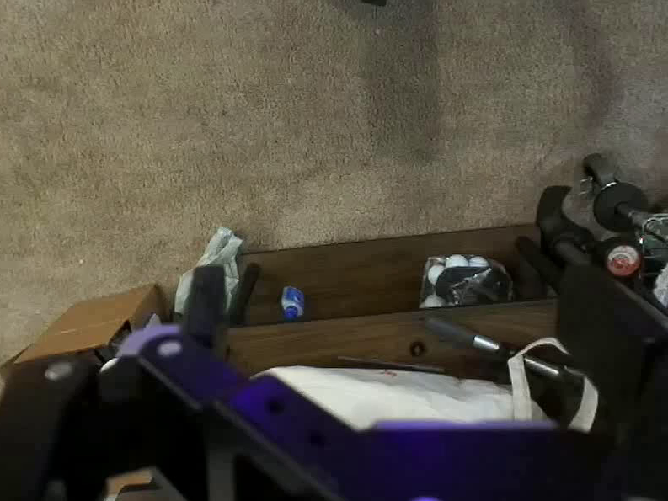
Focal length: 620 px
Compared with the white bag at [394, 397], the surface at [514, 200] is farther from the lens by 47 cm.
From the lens, the surface at [477, 9] is about 118 cm away.
The surface at [292, 133] has a depth from the camera of 126 cm.
In this photo, of the surface at [630, 210] and the surface at [296, 223], the one closer to the camera is the surface at [630, 210].
